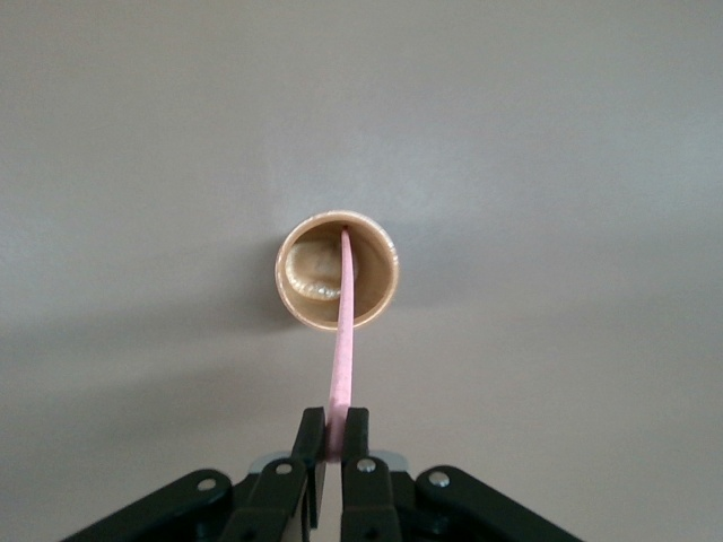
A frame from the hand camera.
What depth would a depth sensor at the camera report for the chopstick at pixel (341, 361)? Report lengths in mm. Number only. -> 182
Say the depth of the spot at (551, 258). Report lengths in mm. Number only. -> 441
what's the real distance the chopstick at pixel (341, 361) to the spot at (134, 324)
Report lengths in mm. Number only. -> 276
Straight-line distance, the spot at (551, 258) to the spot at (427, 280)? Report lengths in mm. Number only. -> 133
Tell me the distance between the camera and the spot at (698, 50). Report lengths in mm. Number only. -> 455
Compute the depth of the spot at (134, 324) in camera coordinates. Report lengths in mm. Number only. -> 380
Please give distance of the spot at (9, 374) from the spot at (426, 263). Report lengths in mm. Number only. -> 375
